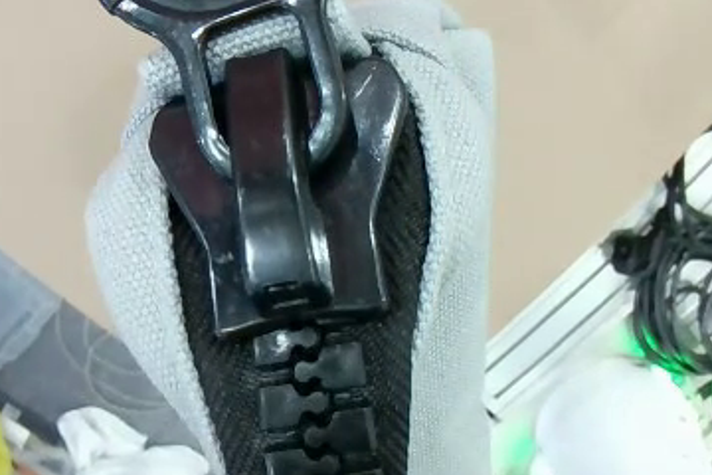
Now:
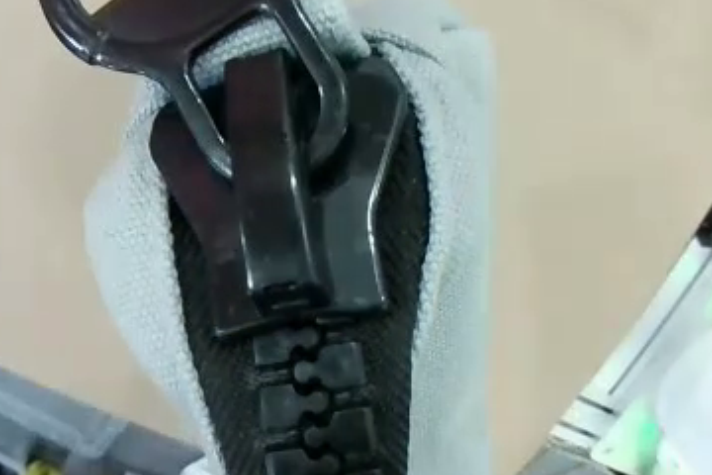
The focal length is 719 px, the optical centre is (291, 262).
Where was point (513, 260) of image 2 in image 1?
hidden
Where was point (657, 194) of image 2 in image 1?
[580, 182]
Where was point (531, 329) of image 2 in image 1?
hidden
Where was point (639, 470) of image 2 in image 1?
out of view
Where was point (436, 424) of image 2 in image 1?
on the gripper
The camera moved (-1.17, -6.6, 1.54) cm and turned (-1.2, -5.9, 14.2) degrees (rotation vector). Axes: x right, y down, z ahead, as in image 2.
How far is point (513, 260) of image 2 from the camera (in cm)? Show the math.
Same point in image 1: hidden, so can't triangulate
Depth by eye ≈ 39.5 cm
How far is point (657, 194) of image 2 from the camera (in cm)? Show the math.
Same point in image 1: (580, 182)
Lens distortion: too large to triangulate
Depth by eye ≈ 37.9 cm
